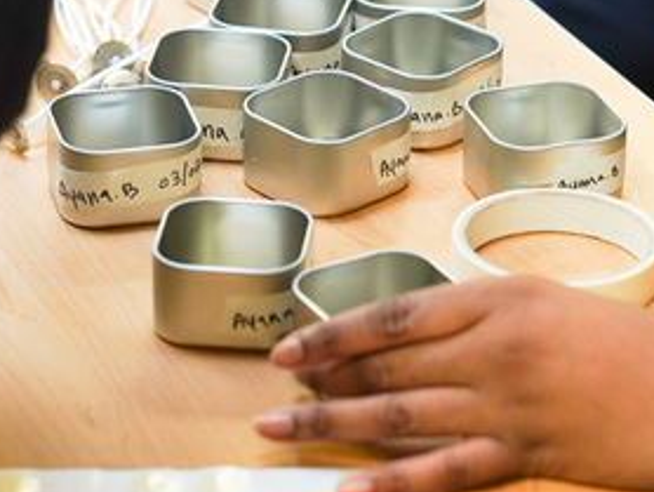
The width of the square silver tin seen at (x=325, y=142) is 72 millimetres.
